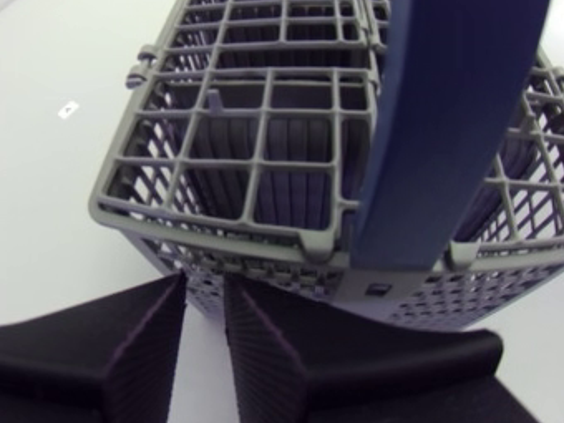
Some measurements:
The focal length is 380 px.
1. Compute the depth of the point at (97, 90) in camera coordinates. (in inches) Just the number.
11.2
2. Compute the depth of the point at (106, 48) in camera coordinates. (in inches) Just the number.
12.4
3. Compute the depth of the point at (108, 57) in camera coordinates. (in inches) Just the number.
12.1
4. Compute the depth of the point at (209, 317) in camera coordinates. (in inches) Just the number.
7.4
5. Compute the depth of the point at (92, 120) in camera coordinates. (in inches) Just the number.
10.5
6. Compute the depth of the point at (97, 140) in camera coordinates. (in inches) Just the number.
10.1
